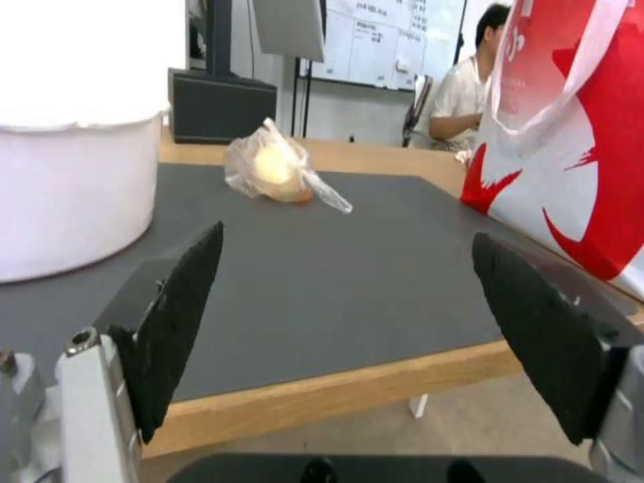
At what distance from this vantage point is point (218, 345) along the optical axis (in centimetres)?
23.3

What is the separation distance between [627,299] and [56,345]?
0.551 metres

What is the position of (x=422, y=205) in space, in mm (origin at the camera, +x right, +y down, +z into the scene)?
(166, -47, 536)

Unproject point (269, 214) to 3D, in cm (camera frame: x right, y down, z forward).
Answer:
(-6.6, -2.9, 42.2)

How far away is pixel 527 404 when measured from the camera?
144.4cm

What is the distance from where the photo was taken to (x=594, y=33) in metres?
0.321

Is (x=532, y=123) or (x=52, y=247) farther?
(x=532, y=123)

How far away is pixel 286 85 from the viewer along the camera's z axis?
116.59 inches

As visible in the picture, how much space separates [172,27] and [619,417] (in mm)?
847

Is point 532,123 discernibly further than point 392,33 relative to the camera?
No

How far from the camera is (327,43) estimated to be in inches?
111.26

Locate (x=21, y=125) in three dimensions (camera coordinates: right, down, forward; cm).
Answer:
(-18.6, -5.5, 20.1)

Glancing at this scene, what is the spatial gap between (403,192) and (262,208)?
26.5cm

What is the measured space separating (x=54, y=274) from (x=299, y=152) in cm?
29.4

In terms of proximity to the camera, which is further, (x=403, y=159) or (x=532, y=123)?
(x=403, y=159)

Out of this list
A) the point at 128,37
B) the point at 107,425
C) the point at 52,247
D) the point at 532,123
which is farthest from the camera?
the point at 128,37

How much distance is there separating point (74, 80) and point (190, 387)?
732mm

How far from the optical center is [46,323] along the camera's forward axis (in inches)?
8.73

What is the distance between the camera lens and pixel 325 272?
0.332 metres

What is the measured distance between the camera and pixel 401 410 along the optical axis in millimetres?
1289

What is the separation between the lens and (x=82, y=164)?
9.38 inches

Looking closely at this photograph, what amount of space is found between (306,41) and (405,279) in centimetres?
169.3

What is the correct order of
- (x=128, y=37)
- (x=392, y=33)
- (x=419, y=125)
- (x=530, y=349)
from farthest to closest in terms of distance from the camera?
(x=392, y=33), (x=419, y=125), (x=128, y=37), (x=530, y=349)
